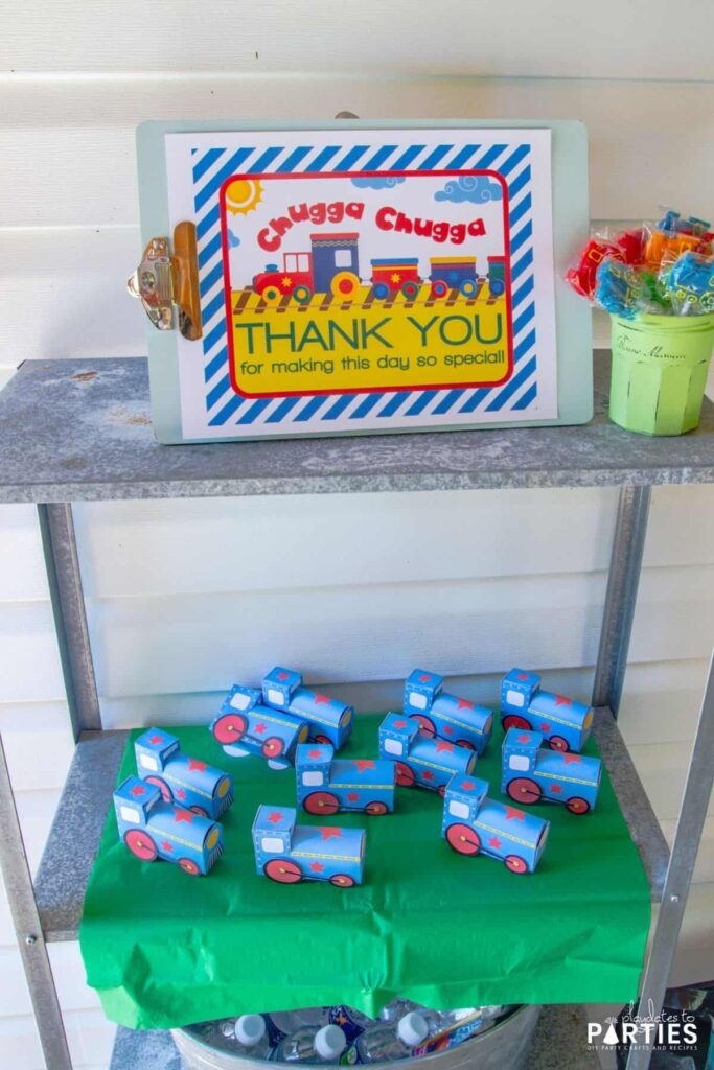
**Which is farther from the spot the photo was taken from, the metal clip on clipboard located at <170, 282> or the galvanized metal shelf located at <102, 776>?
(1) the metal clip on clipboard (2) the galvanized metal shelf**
(2) the galvanized metal shelf

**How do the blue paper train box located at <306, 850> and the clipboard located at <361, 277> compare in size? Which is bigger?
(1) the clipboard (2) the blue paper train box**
(1) the clipboard

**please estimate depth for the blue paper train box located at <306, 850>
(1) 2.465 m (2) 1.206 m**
(2) 1.206 m

